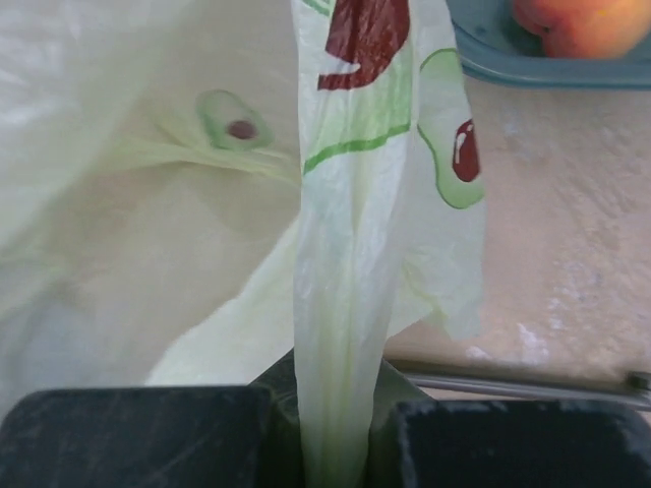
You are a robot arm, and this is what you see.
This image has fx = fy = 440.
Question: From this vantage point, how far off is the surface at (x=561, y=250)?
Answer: 29.7 centimeters

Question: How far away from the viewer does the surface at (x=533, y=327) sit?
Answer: 30.2 centimeters

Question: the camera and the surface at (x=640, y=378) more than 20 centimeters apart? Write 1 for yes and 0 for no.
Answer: 1

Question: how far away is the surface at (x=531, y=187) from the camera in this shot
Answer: 29.7 centimeters

